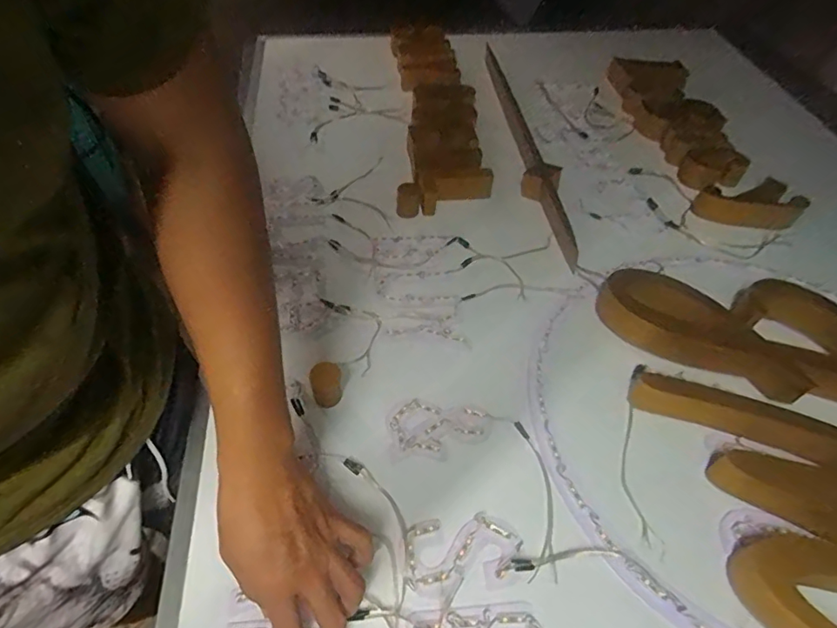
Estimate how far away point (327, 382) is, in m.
0.535
